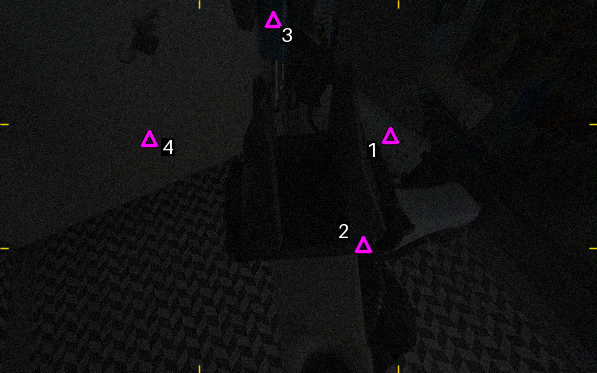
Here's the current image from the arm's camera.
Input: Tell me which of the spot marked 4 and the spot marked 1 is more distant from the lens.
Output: The spot marked 4.
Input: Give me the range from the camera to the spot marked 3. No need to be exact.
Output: Approx. 8 cm.
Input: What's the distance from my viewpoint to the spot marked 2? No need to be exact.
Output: Approx. 14 cm.
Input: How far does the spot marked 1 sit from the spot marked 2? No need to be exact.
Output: Approx. 36 cm.
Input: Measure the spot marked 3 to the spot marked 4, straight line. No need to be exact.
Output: Approx. 58 cm.
